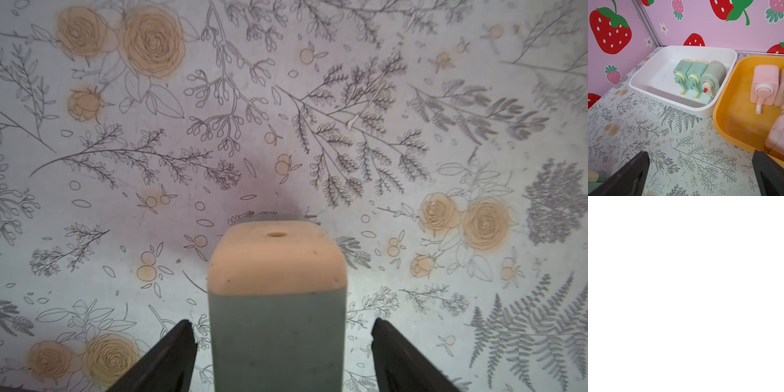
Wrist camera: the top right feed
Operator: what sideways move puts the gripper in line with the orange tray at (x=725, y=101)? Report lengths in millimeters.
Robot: 61 mm right.
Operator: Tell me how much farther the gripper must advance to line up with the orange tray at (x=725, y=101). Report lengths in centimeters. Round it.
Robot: About 18 cm.
